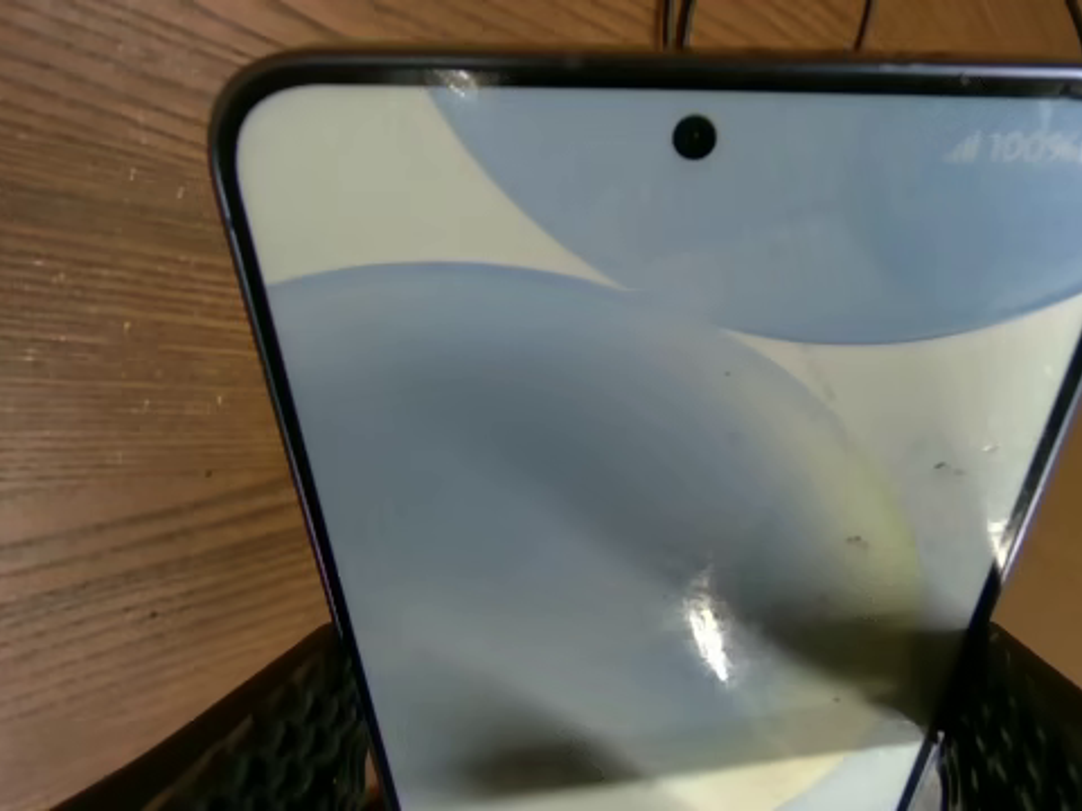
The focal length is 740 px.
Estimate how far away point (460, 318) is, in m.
0.066
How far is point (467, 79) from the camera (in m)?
0.056
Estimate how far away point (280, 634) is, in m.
0.306
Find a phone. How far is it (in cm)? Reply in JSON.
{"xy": [679, 300], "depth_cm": 6.5}
